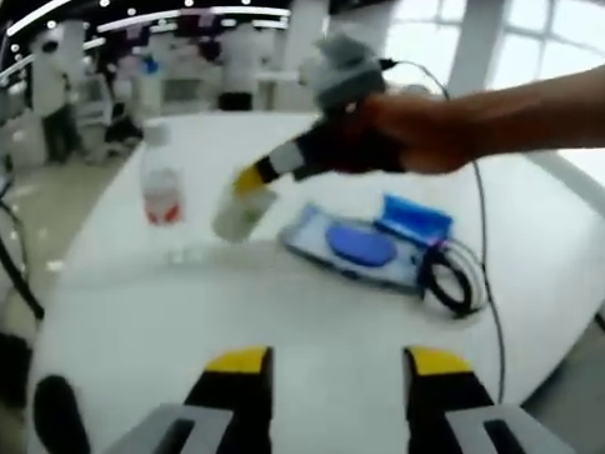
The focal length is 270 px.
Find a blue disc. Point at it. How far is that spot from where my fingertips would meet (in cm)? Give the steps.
Where the fingertips would meet: at (329, 341), depth ~ 12.4 cm
Blue disc: at (363, 245), depth ~ 38.0 cm
Ahead = object depth - fingertip depth = 38.0 - 12.4 = 25.6 cm
Right of the fingertips ~ 4.3 cm
Down from the fingertips ~ -4.1 cm
Distance = sqrt(ahead**2 + right**2 + down**2) = sqrt(25.6**2 + 4.3**2 + (-4.1)**2) = 26.3 cm
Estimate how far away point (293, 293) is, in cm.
30.4
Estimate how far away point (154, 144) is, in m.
0.211
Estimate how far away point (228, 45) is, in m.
1.904
